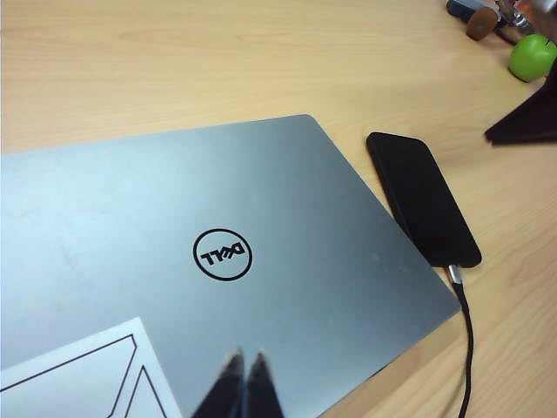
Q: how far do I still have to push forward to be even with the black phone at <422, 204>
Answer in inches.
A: 11.2
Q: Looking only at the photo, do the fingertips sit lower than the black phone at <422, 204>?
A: Yes.
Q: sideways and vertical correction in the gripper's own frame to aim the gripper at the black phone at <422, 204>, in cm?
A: right by 14.3, down by 10.7
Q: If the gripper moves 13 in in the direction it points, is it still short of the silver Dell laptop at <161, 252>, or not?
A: No.
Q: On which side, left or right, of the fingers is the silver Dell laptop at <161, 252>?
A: left
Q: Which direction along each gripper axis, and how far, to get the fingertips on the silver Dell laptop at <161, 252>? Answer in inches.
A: left by 2.8, down by 2.5, forward by 5.5
